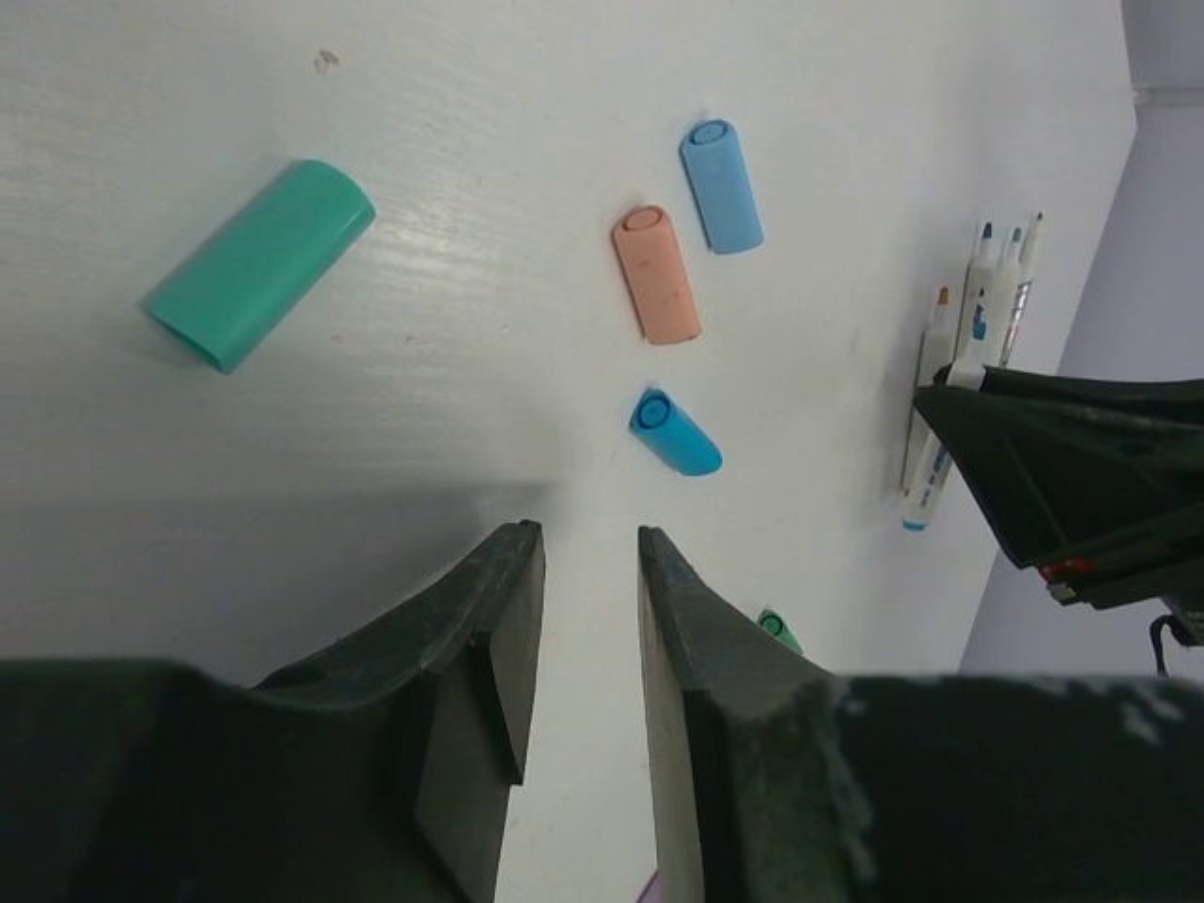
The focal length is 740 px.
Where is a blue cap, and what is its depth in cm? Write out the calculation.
Position in the image: (659, 424)
Edges: (658, 454), (692, 420)
Apparent size = √((692 − 658)² + (454 − 420)²) = 48 px
True size ≈ 1.2 cm
Depth = focal length × true size / apparent size = 740 × 1.2 / 48 = 18.5 cm
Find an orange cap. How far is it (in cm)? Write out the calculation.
Position in the image: (646, 239)
Edges: (635, 208), (677, 343)
Apparent size = √((677 − 635)² + (343 − 208)²) = 141 px
True size ≈ 3.2 cm
Depth = focal length × true size / apparent size = 740 × 3.2 / 141 = 16.8 cm
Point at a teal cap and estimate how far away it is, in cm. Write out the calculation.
Position in the image: (253, 271)
Edges: (184, 341), (339, 174)
Apparent size = √((339 − 184)² + (341 − 174)²) = 228 px
True size ≈ 3.0 cm
Depth = focal length × true size / apparent size = 740 × 3.0 / 228 = 9.7 cm
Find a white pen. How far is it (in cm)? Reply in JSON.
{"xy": [1029, 254], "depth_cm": 43.7}
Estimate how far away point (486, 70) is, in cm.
12.1
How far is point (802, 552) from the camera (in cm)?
29.7
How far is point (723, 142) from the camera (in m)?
0.161
